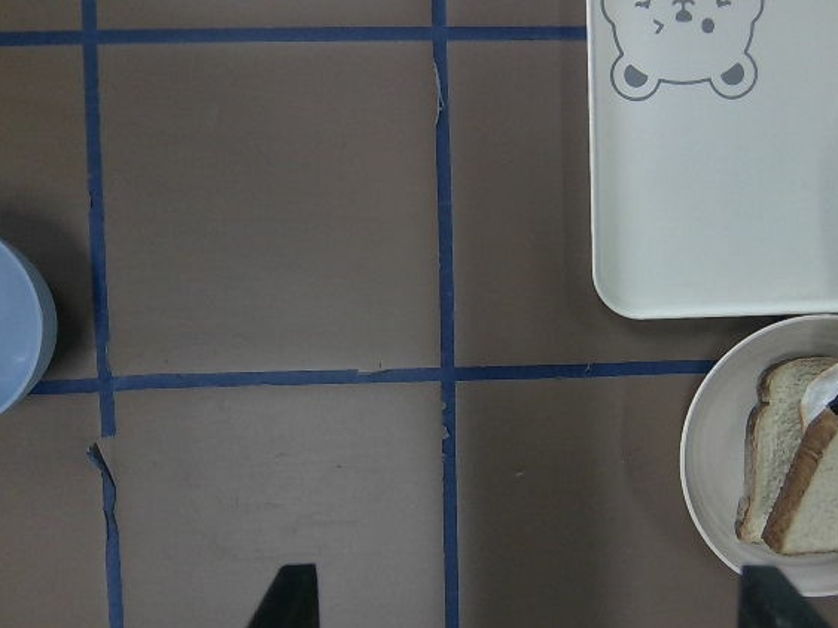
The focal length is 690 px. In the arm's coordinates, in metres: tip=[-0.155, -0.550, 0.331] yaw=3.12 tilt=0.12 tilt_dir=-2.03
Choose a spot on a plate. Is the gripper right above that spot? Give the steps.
Plate: pixel (715, 424)
Spot straight below the gripper: (469, 411)
Offset right in the picture ≈ 0.178 m
Offset up in the picture ≈ -0.015 m
Picture right, in the arm's axes = (cos(yaw), sin(yaw)) = (cos(3.12), sin(3.12)) = (-1.000, 0.022)
Picture up, in the arm's axes = (-sin(yaw), cos(yaw)) = (-0.022, -1.000)
Move = offset right · picture right + offset up · picture up = 0.178 · (-1.000, 0.022) + (-0.015) · (-0.022, -1.000) = (-0.178, 0.019) m
Target = tip + move = (-0.155, -0.550) + (-0.178, 0.019) = (-0.333, -0.531) m
Length of the move = √((-0.178)² + 0.019²) = 0.179 m
Lined up (within 0.02 m)? 0.179 ≥ 0.02, so no
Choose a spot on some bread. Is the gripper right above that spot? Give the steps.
Bread: pixel (774, 429)
Spot straight below the gripper: (469, 411)
Offset right in the picture ≈ 0.215 m
Offset up in the picture ≈ -0.017 m
Picture right, in the arm's axes = (cos(yaw), sin(yaw)) = (cos(3.12), sin(3.12)) = (-1.000, 0.022)
Picture up, in the arm's axes = (-sin(yaw), cos(yaw)) = (-0.022, -1.000)
Move = offset right · picture right + offset up · picture up = 0.215 · (-1.000, 0.022) + (-0.017) · (-0.022, -1.000) = (-0.215, 0.022) m
Target = tip + move = (-0.155, -0.550) + (-0.215, 0.022) = (-0.370, -0.528) m
Length of the move = √((-0.215)² + 0.022²) = 0.216 m
Lined up (within 0.02 m)? 0.216 ≥ 0.02, so no
